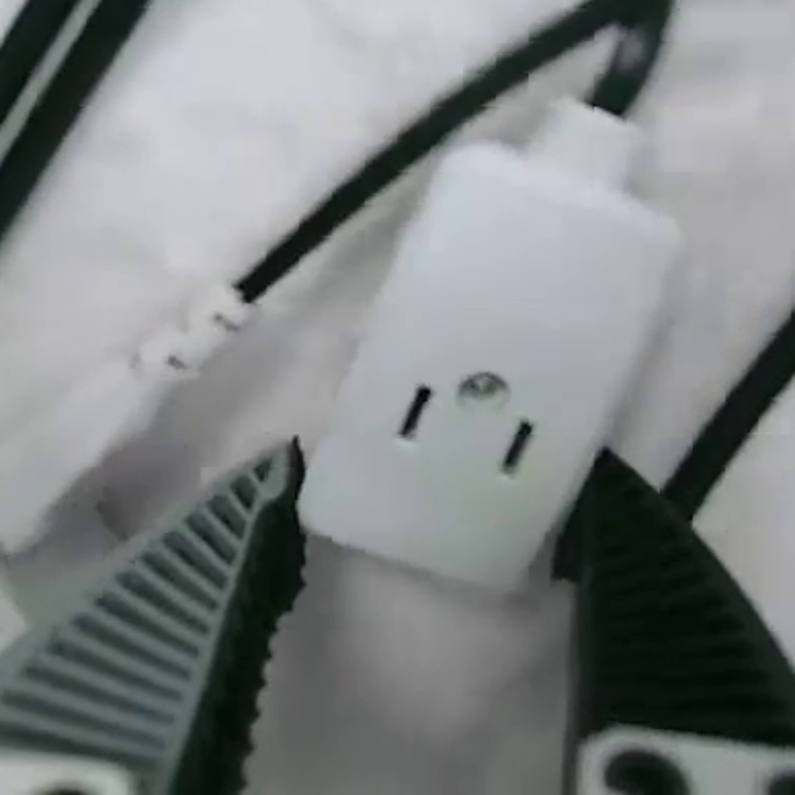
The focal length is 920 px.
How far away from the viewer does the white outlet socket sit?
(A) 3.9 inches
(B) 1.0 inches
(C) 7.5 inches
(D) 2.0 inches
(A) 3.9 inches
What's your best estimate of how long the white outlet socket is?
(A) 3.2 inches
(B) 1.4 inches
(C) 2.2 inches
(C) 2.2 inches
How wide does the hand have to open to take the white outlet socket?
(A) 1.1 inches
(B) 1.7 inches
(A) 1.1 inches
